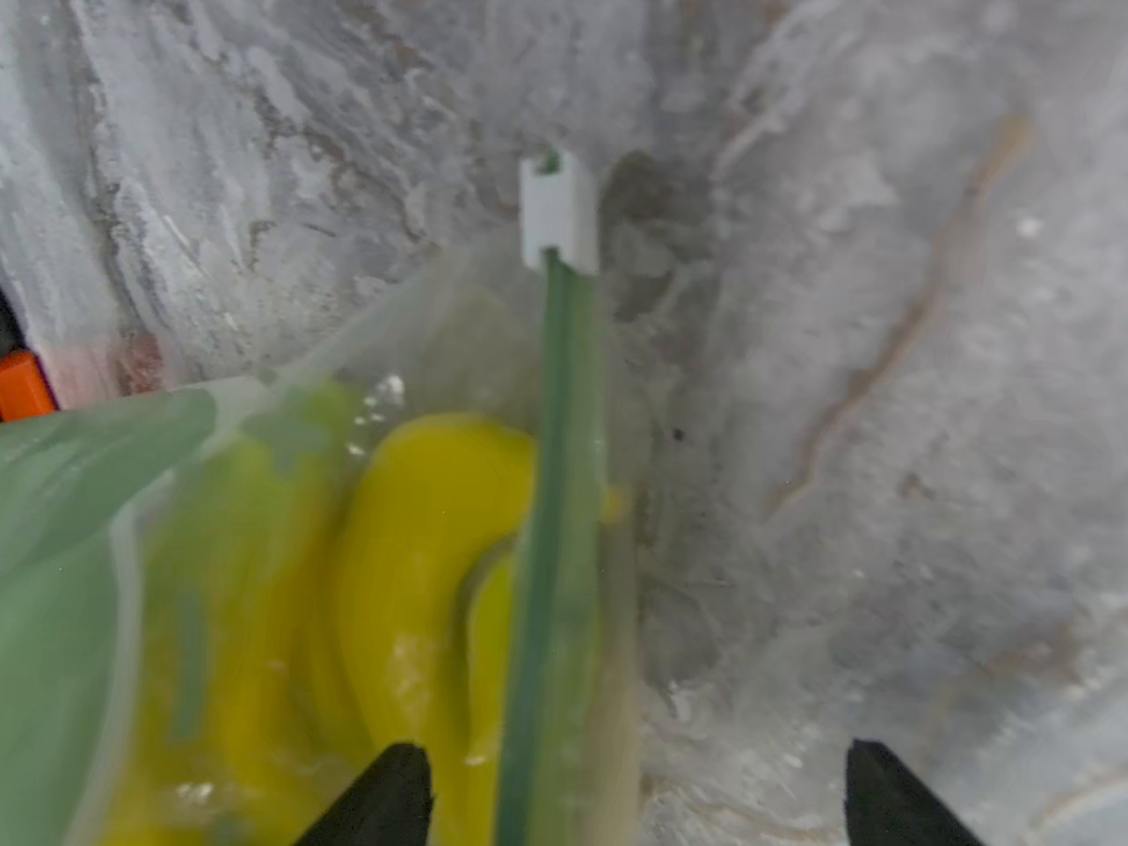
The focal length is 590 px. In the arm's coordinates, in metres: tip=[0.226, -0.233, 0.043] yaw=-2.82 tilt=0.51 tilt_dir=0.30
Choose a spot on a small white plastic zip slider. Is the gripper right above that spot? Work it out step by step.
Small white plastic zip slider: at (559, 190)
Going straight down, the gripper lands at: (723, 631)
Gap right in the image: about -0.030 m
Gap up in the image: about 0.080 m
Image right, in the arm's axes = (cos(yaw), sin(yaw)) = (cos(-2.82), sin(-2.82)) = (-0.949, -0.316)
Image up, in the arm's axes = (-sin(yaw), cos(yaw)) = (0.316, -0.949)
Move = gap right * image right + gap up * image up = -0.030 * (-0.949, -0.316) + 0.080 * (0.316, -0.949) = (0.054, -0.066) m
Target = tip + move = (0.226, -0.233) + (0.054, -0.066) = (0.280, -0.299) m
Length of the move = sqrt(0.054^2 + (-0.066)^2) = 0.085 m
Lined up (within 0.02 m)? 0.085 >= 0.02, so no
